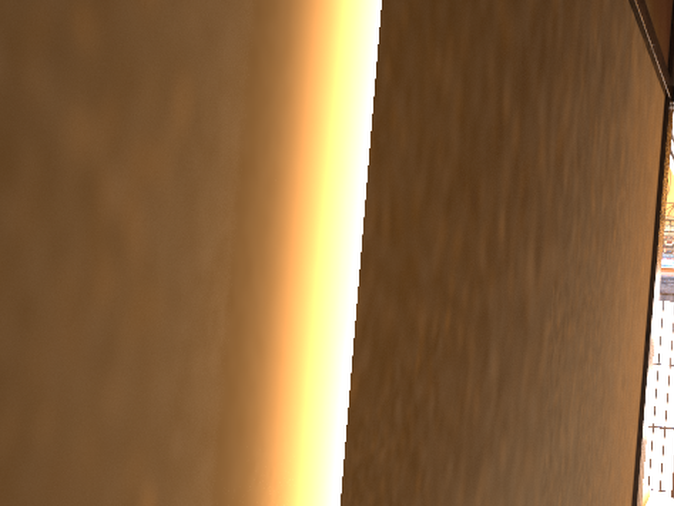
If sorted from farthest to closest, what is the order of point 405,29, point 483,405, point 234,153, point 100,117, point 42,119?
point 483,405 → point 405,29 → point 234,153 → point 100,117 → point 42,119

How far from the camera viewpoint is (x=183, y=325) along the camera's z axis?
88 cm

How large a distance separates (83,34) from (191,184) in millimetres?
174

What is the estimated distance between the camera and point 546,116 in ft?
6.08

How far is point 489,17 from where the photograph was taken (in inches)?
57.2

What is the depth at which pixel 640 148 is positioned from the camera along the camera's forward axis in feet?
10.4

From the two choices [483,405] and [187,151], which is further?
[483,405]

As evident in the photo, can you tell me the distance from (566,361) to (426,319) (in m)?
1.00

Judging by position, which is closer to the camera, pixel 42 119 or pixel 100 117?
pixel 42 119

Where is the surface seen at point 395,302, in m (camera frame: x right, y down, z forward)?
(0.05, 0.05, 1.16)

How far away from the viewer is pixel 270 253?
1.03 meters

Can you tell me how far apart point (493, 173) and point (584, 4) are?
0.71 metres

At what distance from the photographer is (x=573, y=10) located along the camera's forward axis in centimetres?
202

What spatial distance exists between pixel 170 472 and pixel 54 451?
0.16 meters

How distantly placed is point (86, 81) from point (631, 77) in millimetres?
2310

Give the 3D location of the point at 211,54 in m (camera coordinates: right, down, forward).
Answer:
(-0.09, -0.14, 0.90)

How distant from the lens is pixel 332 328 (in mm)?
1204

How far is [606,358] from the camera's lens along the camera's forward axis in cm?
279

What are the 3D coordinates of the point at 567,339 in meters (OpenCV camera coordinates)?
(0.41, 0.15, 2.21)

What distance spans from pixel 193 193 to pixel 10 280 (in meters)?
0.23

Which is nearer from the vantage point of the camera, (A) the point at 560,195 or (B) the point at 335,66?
(B) the point at 335,66

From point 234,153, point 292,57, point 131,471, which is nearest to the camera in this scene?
point 131,471

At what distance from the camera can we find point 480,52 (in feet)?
4.67
